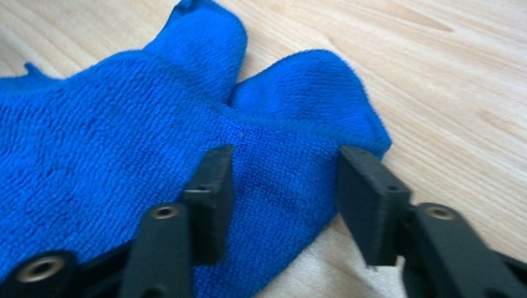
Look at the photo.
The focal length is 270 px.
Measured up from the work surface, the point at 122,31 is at 0.0 cm.
